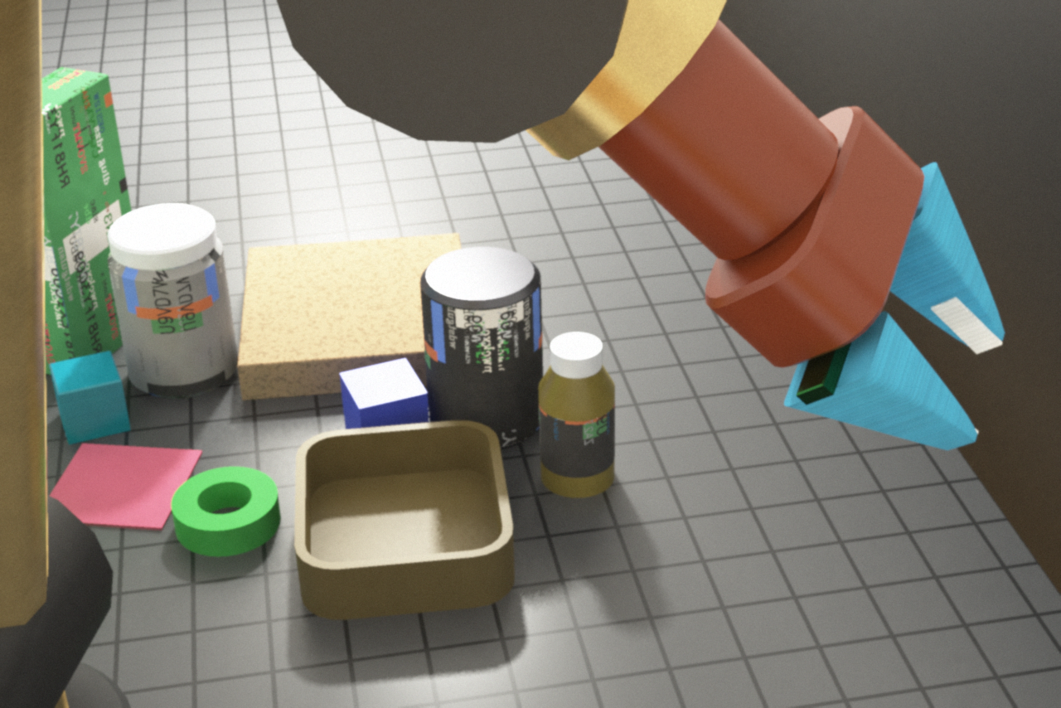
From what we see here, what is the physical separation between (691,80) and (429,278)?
19.70 inches

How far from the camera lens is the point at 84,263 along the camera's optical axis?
1090mm

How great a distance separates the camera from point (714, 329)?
3.766 feet

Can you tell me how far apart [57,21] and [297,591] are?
986mm

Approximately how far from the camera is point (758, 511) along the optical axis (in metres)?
0.97

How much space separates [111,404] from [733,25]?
912 millimetres

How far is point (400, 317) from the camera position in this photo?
1.12 m

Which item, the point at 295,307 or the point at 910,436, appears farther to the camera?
the point at 295,307

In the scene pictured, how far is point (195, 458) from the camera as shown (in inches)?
40.45

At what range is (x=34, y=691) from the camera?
0.70 m

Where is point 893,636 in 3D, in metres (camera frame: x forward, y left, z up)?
(0.876, -0.194, -0.151)

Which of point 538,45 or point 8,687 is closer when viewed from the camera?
point 538,45

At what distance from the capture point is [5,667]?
0.69 m

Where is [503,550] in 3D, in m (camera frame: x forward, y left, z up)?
(0.895, 0.015, -0.108)

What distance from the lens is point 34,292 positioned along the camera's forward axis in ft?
2.07

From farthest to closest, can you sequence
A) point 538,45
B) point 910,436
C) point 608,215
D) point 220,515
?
point 608,215 > point 220,515 > point 910,436 > point 538,45

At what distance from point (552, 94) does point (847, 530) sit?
54.0cm
